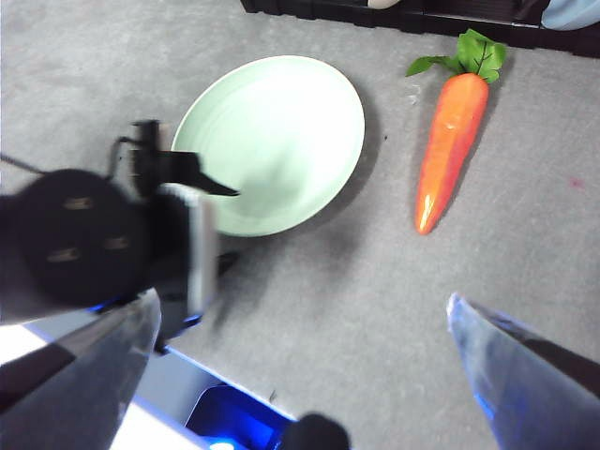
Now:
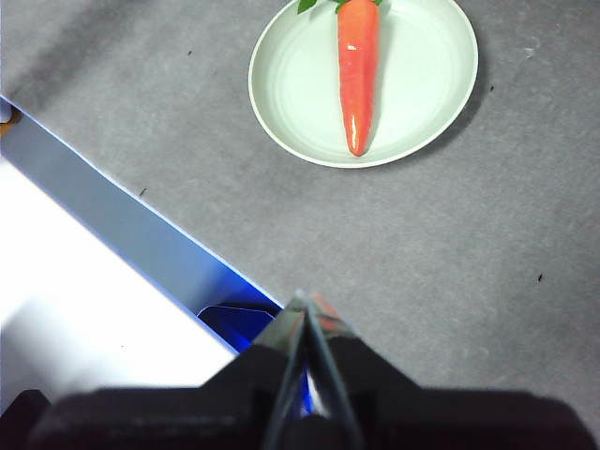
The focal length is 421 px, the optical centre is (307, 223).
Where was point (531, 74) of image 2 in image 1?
[417, 118]
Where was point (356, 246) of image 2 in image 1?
[289, 306]
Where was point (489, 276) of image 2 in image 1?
[412, 311]
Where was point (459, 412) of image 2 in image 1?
on the gripper
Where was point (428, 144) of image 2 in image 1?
[337, 197]
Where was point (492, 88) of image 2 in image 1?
[386, 137]
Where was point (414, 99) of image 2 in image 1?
[320, 160]
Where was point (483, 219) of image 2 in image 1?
[397, 258]
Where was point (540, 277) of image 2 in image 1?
hidden
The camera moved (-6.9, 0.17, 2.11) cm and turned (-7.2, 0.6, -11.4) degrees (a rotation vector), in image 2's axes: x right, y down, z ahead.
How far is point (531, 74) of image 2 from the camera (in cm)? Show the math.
Same point in image 1: (417, 118)
Lens distortion: small
With the camera's turn undone = (417, 118) rotated by (7.2, -0.6, 11.4) degrees = (441, 85)
Disparity in x = 441 − 531 = -90 px
Pixels from centre = 441 − 307 = 134 px
Depth = (focal length × move right − pixels from centre × move ahead) ÷ disparity = (421 × (-6.9) − 134 × 2.11) ÷ (-90) = (-2904.9 − 282.74) ÷ (-90) = -3187.64 ÷ (-90) = 35.4 cm
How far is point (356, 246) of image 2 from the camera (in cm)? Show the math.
Same point in image 1: (289, 306)
Lens distortion: small
With the camera's turn undone = (289, 306) rotated by (7.2, -0.6, 11.4) degrees = (274, 247)
Disparity in x = 274 − 356 = -82 px
Pixels from centre = 274 − 307 = -33 px
Depth = (focal length × move right − pixels from centre × move ahead) ÷ disparity = (421 × (-6.9) − (-33) × 2.11) ÷ (-82) = (-2904.9 − (-69.63)) ÷ (-82) = -2835.27 ÷ (-82) = 34.6 cm
